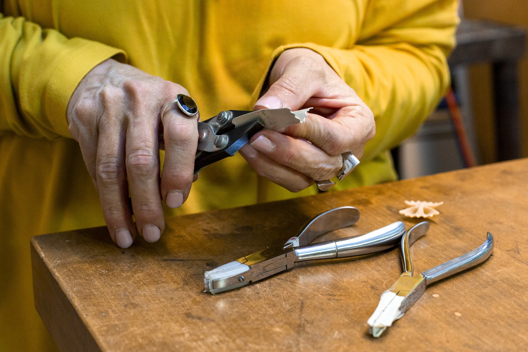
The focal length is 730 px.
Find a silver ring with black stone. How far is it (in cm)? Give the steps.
Location: (183, 107)
Edge pixels: (158, 134), (193, 101)
Size in the image = √((193 - 158)² + (134 - 101)²) = 48 px
True size ≈ 2.6 cm
Distance from the camera = focal length × true size / size in the image = 730 × 2.6 / 48 = 39.5 cm
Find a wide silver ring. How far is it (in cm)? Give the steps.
Location: (342, 172)
Edge pixels: (319, 190), (355, 156)
Size in the image = √((355 - 319)² + (190 - 156)²) = 50 px
True size ≈ 2.9 cm
Distance from the camera = focal length × true size / size in the image = 730 × 2.9 / 50 = 42.3 cm
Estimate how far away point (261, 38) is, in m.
0.482
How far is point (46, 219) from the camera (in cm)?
47.9
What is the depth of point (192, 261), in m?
0.390
